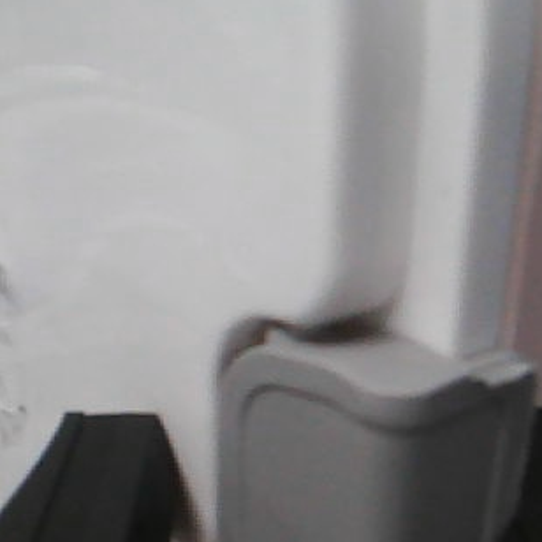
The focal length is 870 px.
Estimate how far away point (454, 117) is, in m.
0.08
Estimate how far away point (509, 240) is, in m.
0.09
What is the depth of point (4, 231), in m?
0.14
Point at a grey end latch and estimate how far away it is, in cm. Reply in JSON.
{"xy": [361, 507], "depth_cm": 8.3}
